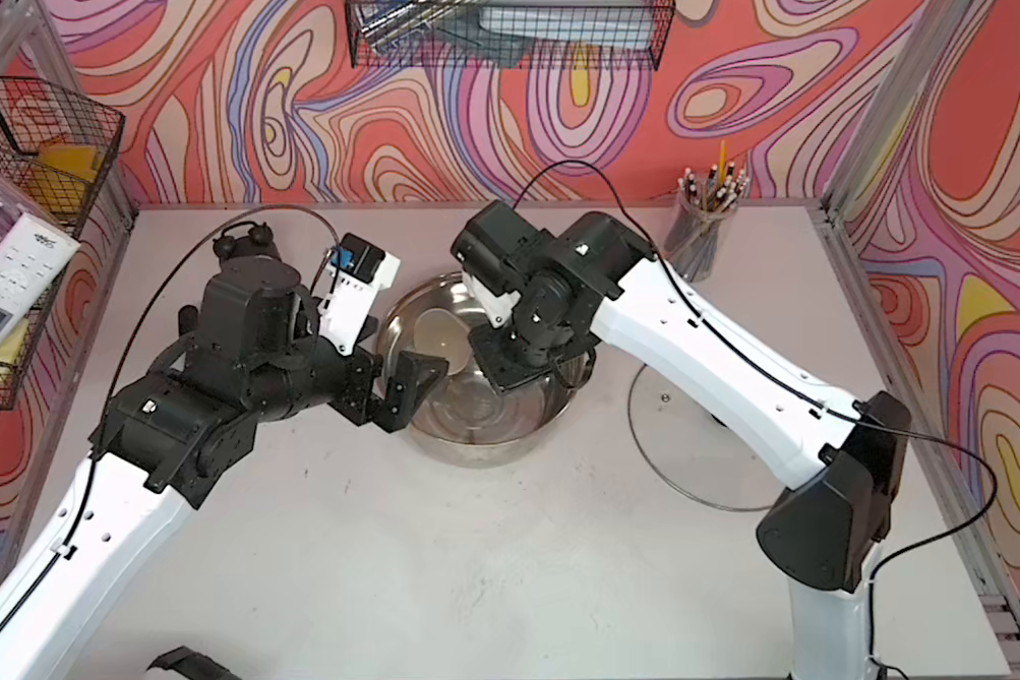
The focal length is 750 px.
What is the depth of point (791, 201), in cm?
126.8
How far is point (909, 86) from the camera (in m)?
1.069
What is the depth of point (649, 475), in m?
0.935
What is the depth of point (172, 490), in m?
0.462
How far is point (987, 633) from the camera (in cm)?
81.6
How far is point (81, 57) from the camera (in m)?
1.037
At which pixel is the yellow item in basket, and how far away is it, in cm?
(63, 174), 78.9 cm
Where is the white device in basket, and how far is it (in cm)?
(1, 299), 70.2 cm
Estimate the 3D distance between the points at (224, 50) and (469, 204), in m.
0.459
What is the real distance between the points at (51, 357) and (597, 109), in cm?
87.3
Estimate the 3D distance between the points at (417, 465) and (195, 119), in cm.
62.1
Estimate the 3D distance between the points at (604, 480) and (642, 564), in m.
0.107
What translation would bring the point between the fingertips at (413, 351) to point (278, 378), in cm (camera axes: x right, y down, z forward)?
-9.6, 0.7, -13.7
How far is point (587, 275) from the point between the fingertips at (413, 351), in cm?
21.8
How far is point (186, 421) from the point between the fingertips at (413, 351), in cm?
26.1
